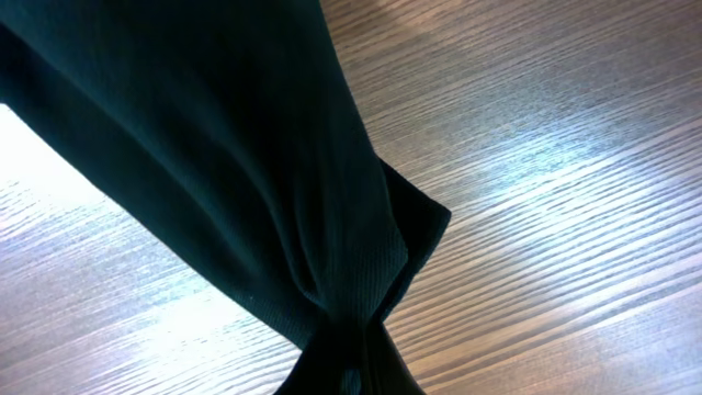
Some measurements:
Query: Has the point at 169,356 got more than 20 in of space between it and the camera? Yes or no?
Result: no
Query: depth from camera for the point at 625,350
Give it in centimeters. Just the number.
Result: 29.7
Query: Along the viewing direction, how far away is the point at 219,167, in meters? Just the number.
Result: 0.180
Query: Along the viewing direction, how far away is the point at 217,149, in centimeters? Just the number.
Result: 17.9
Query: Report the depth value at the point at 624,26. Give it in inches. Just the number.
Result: 7.7
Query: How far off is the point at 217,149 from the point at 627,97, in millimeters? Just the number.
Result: 238
